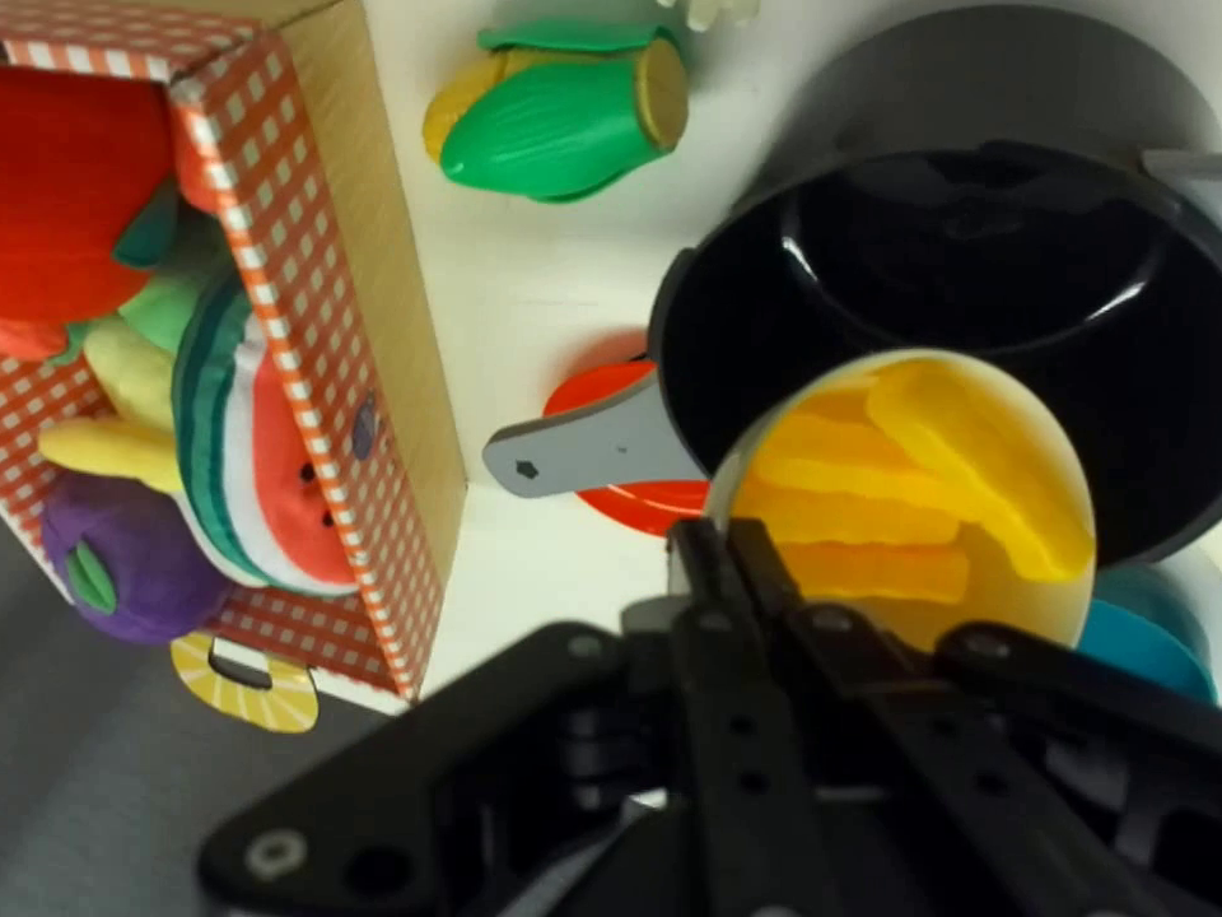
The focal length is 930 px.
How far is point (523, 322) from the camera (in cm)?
34.7
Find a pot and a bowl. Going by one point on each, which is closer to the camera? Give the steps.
Pot: at (982, 255), depth ≈ 24.6 cm
Bowl: at (1029, 599), depth ≈ 17.9 cm
Comparison: 17.9 < 24.6
Closer: bowl
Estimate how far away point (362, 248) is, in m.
0.287
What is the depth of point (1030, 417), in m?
0.178
